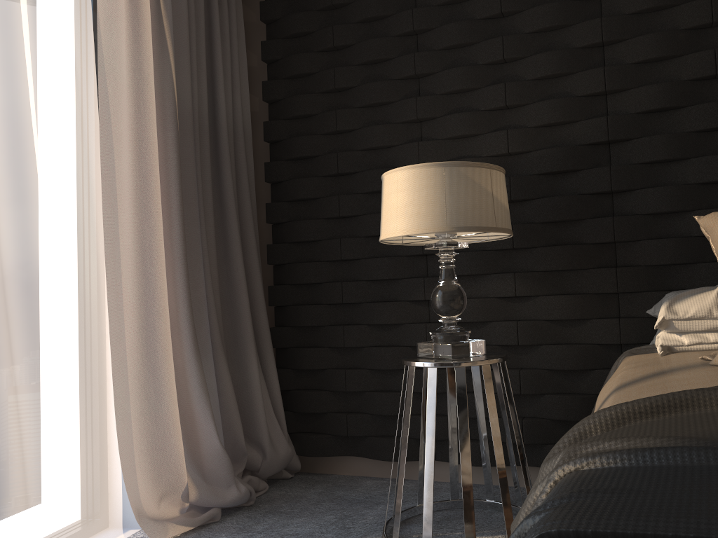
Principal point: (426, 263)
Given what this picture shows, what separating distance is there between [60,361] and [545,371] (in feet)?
5.64

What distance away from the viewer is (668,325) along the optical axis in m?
1.91

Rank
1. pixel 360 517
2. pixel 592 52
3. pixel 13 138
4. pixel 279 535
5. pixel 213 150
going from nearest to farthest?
pixel 13 138
pixel 279 535
pixel 360 517
pixel 592 52
pixel 213 150

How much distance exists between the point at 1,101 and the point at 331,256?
1405 millimetres

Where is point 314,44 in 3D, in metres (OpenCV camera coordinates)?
(-0.53, -1.04, 2.93)

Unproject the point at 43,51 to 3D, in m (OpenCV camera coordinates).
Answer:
(-1.18, -0.65, 1.90)

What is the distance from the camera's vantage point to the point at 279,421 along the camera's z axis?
9.27 feet

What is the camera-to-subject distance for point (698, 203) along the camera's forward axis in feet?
7.63

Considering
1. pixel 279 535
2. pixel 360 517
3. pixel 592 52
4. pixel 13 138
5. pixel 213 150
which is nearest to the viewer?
pixel 13 138

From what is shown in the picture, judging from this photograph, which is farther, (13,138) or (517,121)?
(517,121)

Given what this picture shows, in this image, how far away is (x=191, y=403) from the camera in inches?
90.4

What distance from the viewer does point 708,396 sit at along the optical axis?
963 millimetres

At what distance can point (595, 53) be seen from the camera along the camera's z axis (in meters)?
2.49

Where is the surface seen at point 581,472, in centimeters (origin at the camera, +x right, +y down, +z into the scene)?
(20, 27, 79)

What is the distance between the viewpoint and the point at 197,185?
254 centimetres

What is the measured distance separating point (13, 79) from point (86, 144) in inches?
12.5

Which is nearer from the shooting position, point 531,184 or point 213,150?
point 531,184

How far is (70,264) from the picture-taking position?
1.96 m

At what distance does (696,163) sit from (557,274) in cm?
67

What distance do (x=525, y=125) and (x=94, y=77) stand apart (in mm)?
1614

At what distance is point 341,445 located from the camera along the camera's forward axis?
2.82 metres

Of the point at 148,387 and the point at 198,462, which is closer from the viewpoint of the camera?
the point at 148,387

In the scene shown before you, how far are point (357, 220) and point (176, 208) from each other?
807 mm
